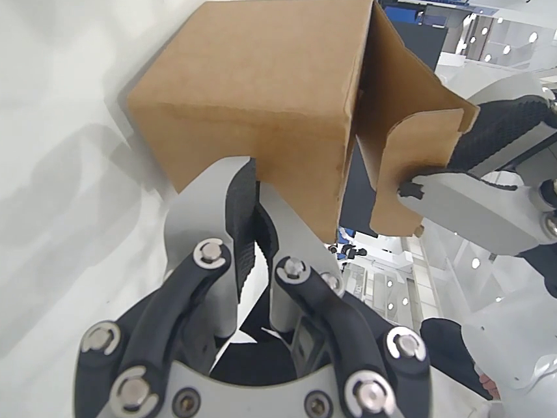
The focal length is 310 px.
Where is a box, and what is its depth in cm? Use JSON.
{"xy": [274, 81], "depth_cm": 11.4}
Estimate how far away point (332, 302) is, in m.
0.078
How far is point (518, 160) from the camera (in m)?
0.140
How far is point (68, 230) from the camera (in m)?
0.117
